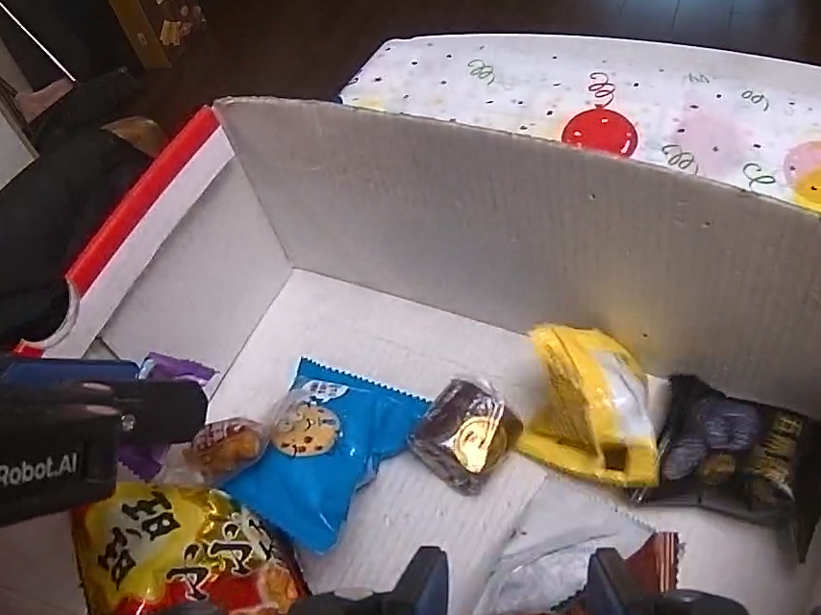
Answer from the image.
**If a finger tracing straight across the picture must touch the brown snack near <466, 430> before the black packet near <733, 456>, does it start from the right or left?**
left

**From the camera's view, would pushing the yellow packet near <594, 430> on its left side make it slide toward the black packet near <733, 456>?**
yes

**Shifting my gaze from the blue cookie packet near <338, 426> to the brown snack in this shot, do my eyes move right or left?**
right

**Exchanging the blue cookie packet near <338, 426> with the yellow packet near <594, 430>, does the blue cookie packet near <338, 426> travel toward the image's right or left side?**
right

